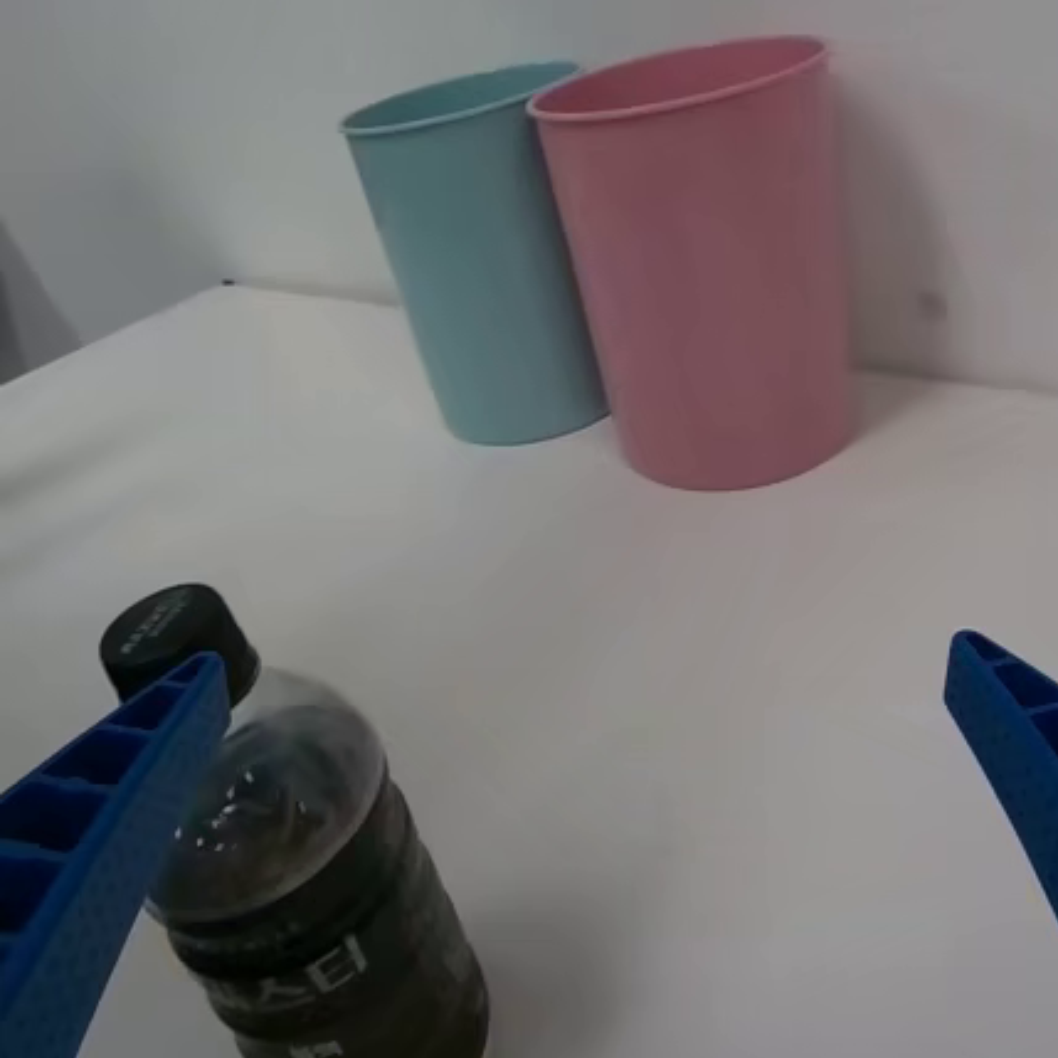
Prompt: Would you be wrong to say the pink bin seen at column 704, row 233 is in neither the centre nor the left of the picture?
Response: No.

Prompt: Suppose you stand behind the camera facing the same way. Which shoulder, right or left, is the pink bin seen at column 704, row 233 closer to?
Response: Right.

